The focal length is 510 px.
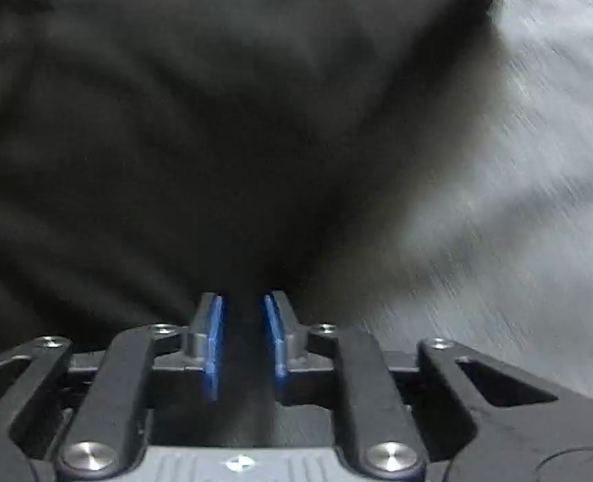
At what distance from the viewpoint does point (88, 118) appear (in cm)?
16.1

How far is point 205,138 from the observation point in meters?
0.159

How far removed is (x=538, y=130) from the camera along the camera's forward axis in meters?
0.203

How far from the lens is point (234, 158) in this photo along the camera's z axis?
0.160 metres

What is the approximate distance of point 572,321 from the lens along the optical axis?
176mm

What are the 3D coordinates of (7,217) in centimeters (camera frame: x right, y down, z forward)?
(-10.0, -0.7, 15.8)

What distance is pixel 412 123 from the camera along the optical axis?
18.8 cm

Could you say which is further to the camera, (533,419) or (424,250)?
(424,250)

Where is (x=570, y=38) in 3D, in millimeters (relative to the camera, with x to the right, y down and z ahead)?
(146, -100, 224)

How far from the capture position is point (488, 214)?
18.9 centimetres

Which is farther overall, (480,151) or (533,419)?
(480,151)

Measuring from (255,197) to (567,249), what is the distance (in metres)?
0.126

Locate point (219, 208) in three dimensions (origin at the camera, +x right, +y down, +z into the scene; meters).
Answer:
(-0.024, -0.010, 0.159)

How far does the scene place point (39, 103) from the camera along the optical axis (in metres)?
0.164

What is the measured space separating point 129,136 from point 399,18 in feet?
0.358

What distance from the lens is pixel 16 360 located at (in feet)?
0.261

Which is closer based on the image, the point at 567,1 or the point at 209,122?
the point at 209,122

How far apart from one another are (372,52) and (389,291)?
8.6 centimetres

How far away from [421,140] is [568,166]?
7.2 centimetres

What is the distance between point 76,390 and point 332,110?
124mm

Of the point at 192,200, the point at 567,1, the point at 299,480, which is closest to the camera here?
the point at 299,480

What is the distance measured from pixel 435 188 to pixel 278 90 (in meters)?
0.069

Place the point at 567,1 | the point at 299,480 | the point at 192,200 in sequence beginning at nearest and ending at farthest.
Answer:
the point at 299,480, the point at 192,200, the point at 567,1
